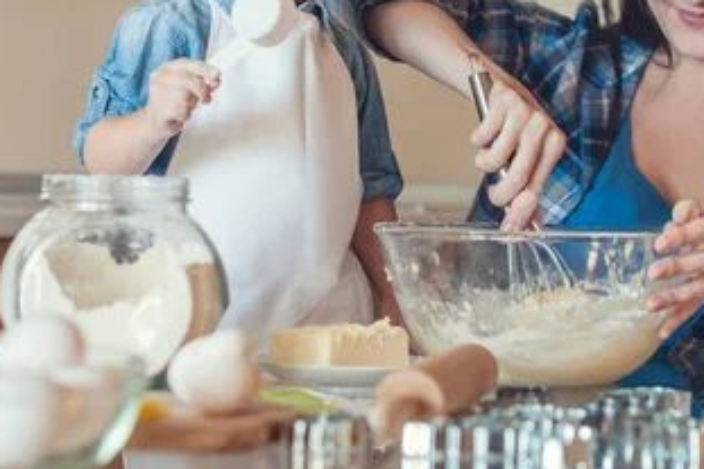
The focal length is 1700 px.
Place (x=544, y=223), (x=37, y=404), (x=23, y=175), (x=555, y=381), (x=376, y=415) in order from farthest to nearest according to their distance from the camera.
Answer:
1. (x=23, y=175)
2. (x=544, y=223)
3. (x=555, y=381)
4. (x=376, y=415)
5. (x=37, y=404)

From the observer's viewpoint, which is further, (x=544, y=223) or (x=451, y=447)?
(x=544, y=223)

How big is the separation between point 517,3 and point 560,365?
0.81 metres

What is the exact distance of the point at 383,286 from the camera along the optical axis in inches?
56.8

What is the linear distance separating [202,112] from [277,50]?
0.10m

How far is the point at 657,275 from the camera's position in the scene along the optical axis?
103 centimetres

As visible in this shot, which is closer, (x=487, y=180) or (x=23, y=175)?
(x=487, y=180)

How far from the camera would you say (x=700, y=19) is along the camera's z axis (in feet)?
5.31

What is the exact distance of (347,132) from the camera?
1425mm

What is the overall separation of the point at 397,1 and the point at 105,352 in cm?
80

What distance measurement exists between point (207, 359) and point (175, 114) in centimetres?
35

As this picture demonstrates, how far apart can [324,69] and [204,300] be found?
1.85 ft

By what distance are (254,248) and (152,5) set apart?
220 millimetres

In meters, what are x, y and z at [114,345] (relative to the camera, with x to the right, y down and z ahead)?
(-0.12, 0.06, 0.87)

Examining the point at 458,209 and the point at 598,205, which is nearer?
the point at 598,205

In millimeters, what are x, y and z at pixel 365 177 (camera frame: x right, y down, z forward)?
(12, -49, 1482)

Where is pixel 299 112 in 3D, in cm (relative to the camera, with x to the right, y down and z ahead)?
(-4, -10, 137)

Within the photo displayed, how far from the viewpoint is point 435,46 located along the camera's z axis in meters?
1.48

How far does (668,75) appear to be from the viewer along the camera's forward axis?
172 cm

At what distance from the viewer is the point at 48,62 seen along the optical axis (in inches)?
106

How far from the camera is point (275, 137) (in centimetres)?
134

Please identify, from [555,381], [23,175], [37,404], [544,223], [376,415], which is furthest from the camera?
[23,175]

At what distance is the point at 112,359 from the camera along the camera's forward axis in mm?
698
